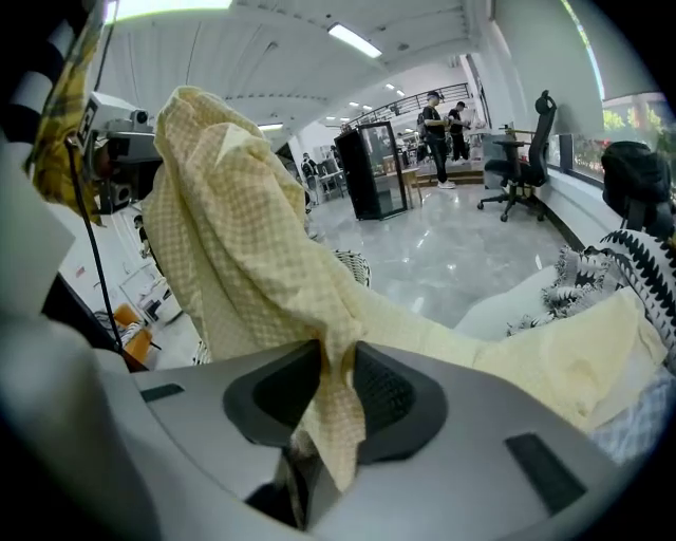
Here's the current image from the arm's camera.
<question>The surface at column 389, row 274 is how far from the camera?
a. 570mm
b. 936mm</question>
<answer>b</answer>
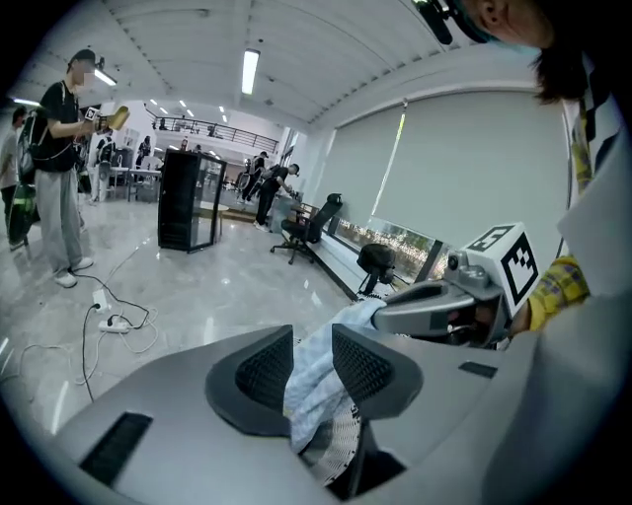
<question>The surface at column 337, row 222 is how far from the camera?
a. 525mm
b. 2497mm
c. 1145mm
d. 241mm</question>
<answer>b</answer>
